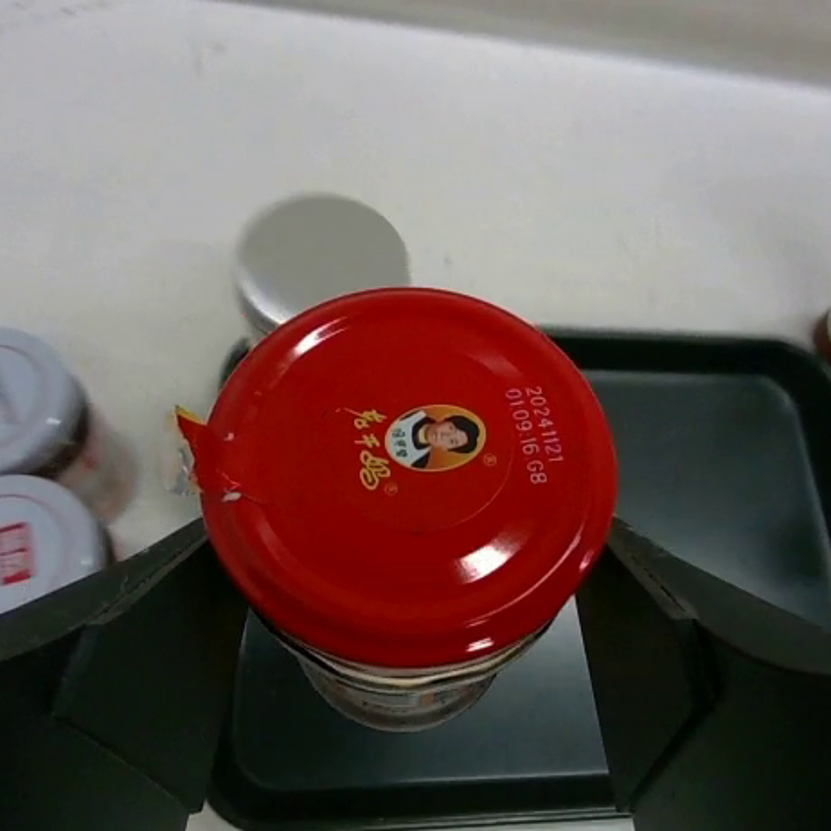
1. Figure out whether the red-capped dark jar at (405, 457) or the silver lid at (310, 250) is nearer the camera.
The red-capped dark jar
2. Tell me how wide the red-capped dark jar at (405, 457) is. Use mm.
About 66 millimeters
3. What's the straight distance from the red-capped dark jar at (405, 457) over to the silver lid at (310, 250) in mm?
About 144 millimeters
